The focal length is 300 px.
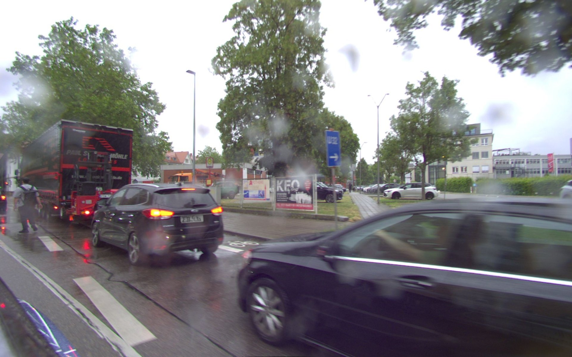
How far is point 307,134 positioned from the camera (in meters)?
15.4

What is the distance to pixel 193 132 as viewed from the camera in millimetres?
19042

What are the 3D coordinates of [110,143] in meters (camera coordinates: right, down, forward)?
(-7.23, -1.40, 12.57)

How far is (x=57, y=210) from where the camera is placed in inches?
444

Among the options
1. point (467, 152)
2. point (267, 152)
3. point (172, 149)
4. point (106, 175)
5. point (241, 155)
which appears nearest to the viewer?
point (106, 175)

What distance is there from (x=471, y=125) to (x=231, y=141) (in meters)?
16.2

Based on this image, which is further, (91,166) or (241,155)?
(241,155)

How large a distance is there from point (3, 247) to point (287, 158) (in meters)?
13.0

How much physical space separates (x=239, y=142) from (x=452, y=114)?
1396 cm

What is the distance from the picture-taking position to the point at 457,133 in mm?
19438

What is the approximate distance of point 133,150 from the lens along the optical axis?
13094 millimetres

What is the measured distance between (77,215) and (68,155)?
239 centimetres

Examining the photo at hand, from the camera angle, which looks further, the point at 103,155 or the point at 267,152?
the point at 267,152

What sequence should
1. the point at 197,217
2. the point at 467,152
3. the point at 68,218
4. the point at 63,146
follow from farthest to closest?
the point at 467,152, the point at 63,146, the point at 68,218, the point at 197,217

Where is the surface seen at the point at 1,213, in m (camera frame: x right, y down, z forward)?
(-18.01, 2.27, 19.08)

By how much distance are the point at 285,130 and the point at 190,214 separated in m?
10.2

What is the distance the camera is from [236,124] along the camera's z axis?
53.8ft

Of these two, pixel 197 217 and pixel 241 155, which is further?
pixel 241 155

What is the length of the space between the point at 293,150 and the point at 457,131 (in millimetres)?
11167

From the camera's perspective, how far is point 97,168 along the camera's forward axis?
1141 centimetres

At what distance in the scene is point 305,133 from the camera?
15474mm

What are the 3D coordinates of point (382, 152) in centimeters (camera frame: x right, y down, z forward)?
(764, -180, 2237)

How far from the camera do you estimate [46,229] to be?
10.8 meters
